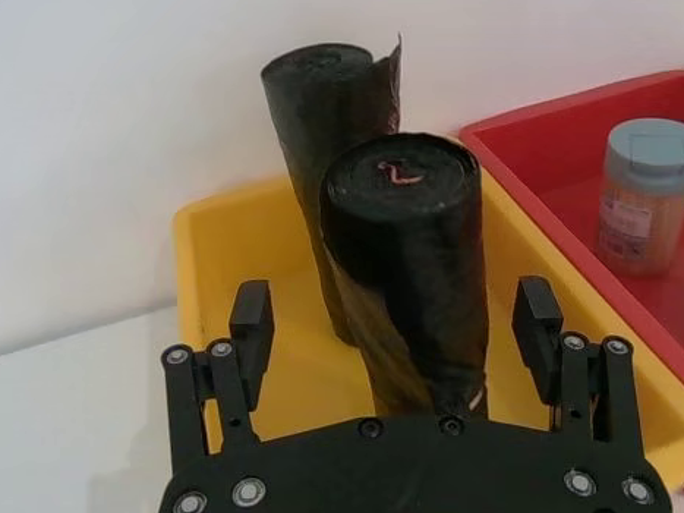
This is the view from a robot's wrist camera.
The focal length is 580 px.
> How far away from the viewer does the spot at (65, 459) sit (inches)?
12.6
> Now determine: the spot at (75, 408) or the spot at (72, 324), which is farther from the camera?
spot at (72, 324)
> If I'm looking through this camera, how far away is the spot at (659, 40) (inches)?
16.1
